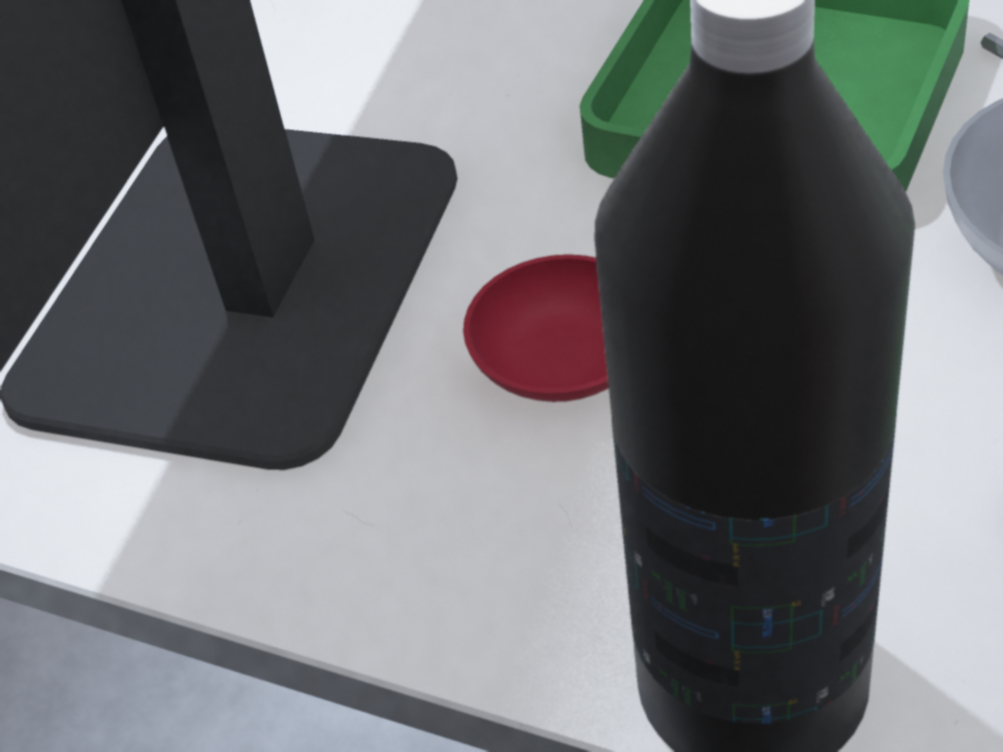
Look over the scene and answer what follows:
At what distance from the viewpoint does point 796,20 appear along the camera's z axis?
38.6cm

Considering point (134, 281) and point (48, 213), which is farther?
point (134, 281)

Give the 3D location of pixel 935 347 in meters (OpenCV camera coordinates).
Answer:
(0.194, -0.013, 0.722)

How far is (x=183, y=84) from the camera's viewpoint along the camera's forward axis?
672 mm

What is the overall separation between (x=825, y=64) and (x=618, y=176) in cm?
45.1

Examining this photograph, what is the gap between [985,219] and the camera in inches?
29.80

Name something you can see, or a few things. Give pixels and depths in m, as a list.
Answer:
- monitor (147, 275): 0.799 m
- bowl (541, 329): 0.751 m

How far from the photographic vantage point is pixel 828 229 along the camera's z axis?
413 millimetres

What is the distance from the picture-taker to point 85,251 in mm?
832

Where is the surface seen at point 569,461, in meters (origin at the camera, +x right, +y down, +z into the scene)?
(0.029, 0.037, 0.701)

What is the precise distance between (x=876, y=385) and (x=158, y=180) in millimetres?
499

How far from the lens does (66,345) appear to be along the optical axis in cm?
77.2

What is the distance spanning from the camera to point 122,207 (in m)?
0.84

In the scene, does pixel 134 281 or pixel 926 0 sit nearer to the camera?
pixel 134 281

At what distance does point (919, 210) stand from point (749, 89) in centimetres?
41.1

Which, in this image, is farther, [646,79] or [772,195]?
[646,79]

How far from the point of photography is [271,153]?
74.2cm

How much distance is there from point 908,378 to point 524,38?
0.33m
